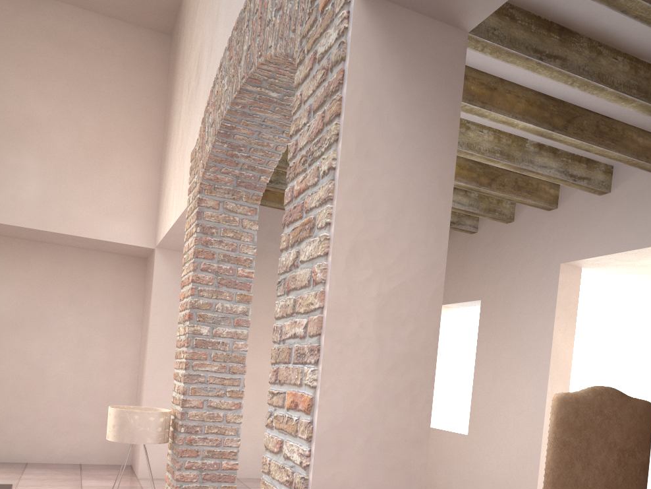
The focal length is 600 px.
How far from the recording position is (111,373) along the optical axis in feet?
20.6

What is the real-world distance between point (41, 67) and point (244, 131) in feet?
10.9

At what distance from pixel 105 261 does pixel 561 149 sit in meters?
4.52

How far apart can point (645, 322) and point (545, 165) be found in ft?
13.6

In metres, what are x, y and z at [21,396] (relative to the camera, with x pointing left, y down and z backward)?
(3.08, 1.51, -5.93)

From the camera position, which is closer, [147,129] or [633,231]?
[633,231]

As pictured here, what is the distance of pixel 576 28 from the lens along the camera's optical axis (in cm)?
316

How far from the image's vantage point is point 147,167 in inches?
242

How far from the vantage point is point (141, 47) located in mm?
6343

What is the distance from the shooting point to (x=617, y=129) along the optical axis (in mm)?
3981

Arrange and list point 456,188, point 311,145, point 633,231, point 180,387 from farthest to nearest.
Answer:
point 456,188
point 633,231
point 180,387
point 311,145

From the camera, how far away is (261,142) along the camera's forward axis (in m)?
3.63

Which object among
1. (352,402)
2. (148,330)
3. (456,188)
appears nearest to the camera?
(352,402)

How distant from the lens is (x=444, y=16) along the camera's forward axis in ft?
6.49

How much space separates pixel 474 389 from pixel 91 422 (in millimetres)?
3984

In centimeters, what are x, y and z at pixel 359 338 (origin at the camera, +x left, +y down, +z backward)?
(-10, 27, -174)

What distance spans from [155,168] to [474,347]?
240 inches

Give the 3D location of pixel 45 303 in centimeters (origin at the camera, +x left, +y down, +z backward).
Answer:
(285, 60, -619)

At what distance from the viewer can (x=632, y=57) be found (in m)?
3.32

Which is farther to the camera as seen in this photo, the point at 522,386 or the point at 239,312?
the point at 522,386

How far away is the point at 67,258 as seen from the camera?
6.36m

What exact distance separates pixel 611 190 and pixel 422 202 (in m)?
3.32
